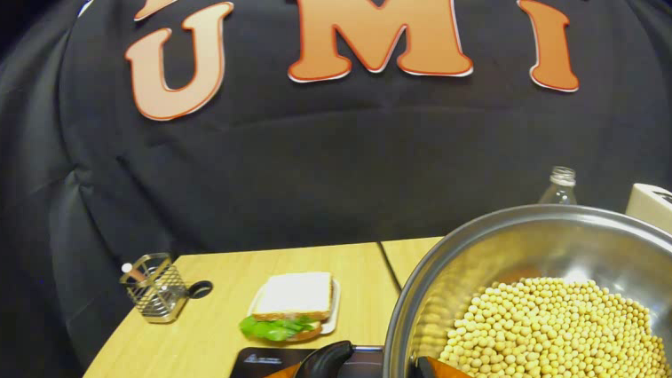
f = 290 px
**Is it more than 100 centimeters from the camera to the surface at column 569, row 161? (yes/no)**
No.

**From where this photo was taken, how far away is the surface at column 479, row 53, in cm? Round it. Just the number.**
44

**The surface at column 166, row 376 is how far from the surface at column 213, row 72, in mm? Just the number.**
595

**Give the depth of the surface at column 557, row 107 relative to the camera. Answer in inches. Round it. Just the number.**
18

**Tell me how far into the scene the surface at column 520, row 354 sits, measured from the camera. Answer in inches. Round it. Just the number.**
5

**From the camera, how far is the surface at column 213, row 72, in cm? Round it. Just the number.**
49

